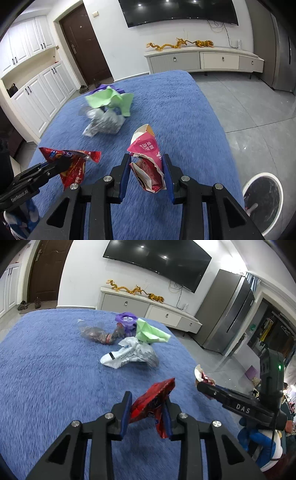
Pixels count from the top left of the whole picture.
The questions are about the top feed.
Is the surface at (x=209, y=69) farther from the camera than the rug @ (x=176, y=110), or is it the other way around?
surface at (x=209, y=69)
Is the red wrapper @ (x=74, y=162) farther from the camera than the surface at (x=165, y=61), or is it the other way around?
surface at (x=165, y=61)
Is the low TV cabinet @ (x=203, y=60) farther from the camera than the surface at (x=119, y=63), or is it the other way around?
surface at (x=119, y=63)
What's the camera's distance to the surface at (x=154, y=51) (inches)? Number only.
45.2
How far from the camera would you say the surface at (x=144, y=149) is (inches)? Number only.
4.4
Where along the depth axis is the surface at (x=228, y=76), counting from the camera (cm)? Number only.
116.5
